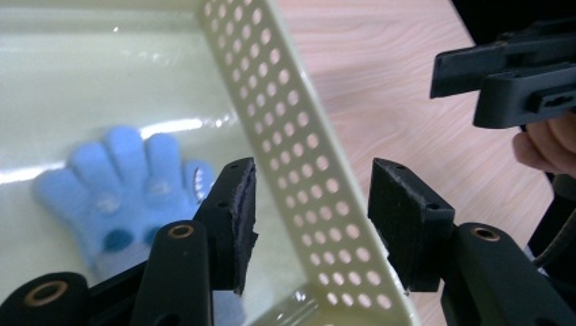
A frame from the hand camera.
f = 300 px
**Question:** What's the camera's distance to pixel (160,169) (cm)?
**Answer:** About 18.5 centimeters.

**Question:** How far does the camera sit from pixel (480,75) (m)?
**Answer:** About 0.165 meters.

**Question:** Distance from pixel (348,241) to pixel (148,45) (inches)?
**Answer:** About 8.0 inches.

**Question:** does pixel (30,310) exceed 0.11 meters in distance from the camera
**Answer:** No.

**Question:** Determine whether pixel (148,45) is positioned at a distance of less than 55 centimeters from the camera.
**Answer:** Yes.

